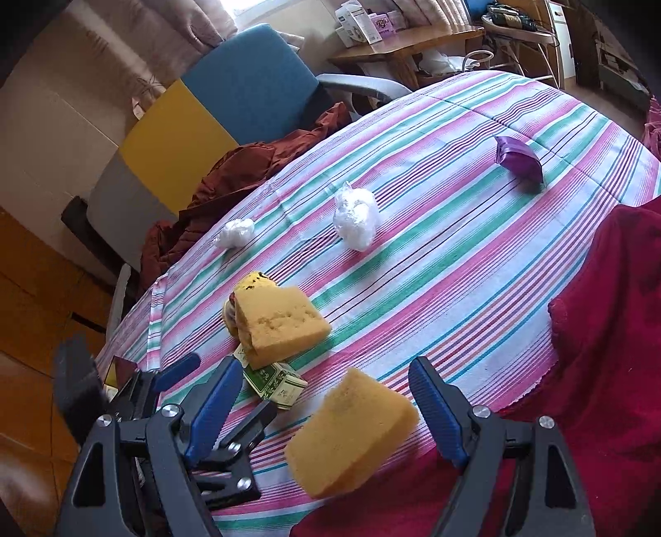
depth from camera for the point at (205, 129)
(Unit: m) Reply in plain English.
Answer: The distance from the camera to the point at (205, 129) is 0.705m.
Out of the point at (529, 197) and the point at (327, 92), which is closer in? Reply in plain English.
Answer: In the comparison between the point at (529, 197) and the point at (327, 92), the closer to the camera is the point at (529, 197).
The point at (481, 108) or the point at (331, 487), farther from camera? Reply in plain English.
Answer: Of the point at (481, 108) and the point at (331, 487), the one sitting further away is the point at (481, 108).
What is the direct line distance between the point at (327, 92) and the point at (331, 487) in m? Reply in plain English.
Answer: The estimated distance from the point at (331, 487) to the point at (327, 92) is 1.028m.
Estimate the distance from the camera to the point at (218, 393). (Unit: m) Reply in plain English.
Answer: In this image, the depth of the point at (218, 393) is roughly 0.086m.
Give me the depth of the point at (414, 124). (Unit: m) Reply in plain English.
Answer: By my estimate, the point at (414, 124) is 0.307m from the camera.
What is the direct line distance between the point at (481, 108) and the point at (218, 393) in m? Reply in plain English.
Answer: The real-world distance between the point at (481, 108) and the point at (218, 393) is approximately 0.457m.
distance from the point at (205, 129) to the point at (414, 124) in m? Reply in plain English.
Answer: Taking depth into account, the point at (205, 129) and the point at (414, 124) are 0.759m apart.
